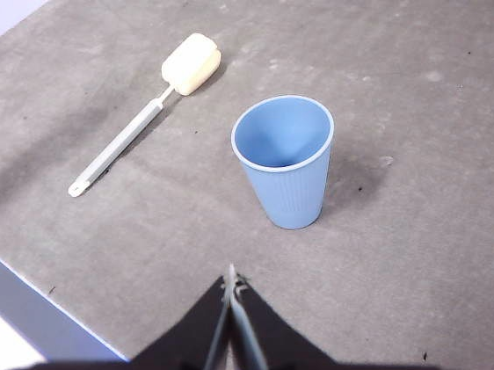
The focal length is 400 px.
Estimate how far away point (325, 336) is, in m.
0.323
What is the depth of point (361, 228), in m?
0.368
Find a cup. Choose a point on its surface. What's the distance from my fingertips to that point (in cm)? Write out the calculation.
Where the fingertips would meet: pixel (230, 286), depth: about 13.4 cm
Cup: pixel (281, 136), depth: about 35.9 cm
Forward = object depth - fingertip depth = 35.9 - 13.4 = 22.5 cm
Right of the fingertips: about 4.6 cm
Down from the fingertips: about -9.2 cm
Distance = sqrt(forward^2 + right^2 + down^2) = sqrt(22.5^2 + 4.6^2 + (-9.2)^2) = 24.7 cm
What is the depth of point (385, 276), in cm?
33.9
